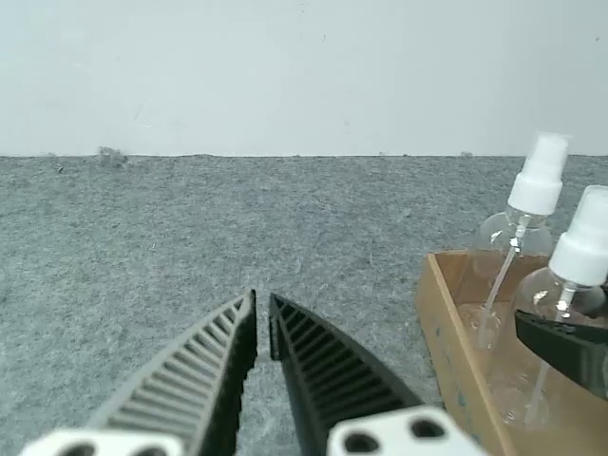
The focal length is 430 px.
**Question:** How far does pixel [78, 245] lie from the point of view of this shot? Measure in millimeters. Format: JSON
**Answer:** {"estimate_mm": 324}

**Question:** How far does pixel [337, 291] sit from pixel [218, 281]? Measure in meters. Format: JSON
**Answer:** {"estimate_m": 0.083}

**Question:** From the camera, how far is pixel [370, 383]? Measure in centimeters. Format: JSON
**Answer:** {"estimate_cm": 9.2}

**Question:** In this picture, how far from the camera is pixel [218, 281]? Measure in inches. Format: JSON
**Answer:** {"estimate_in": 11.8}

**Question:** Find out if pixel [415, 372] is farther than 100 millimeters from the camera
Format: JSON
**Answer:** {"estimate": true}

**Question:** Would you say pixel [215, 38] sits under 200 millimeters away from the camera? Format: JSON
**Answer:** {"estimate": false}

